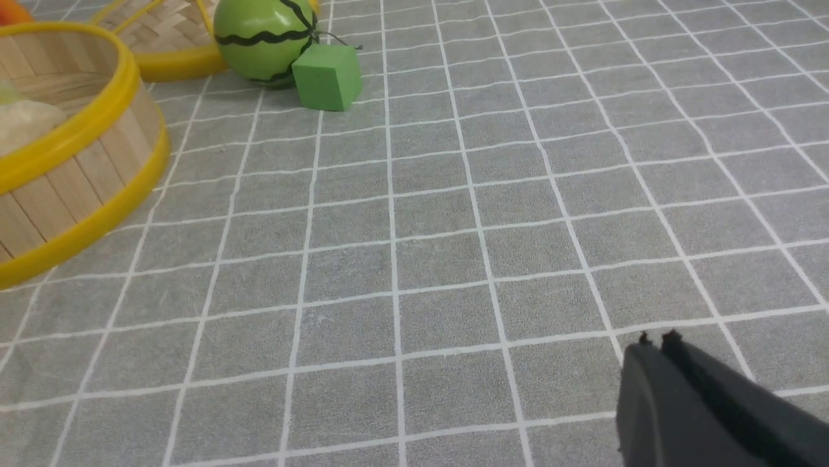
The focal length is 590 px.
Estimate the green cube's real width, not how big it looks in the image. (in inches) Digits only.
1.9
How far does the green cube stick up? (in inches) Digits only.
1.4
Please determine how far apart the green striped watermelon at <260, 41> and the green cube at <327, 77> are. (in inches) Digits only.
2.1
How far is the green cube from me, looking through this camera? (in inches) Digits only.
16.2
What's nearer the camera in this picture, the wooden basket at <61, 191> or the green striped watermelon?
wooden basket
